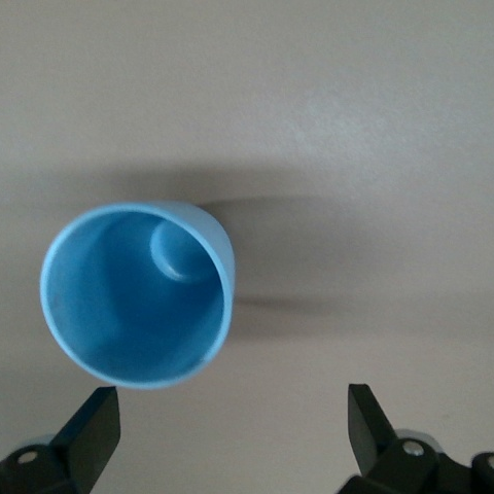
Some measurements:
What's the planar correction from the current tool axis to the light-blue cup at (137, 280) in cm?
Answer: left 6.4 / up 3.0
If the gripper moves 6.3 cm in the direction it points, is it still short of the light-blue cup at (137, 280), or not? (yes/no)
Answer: Yes
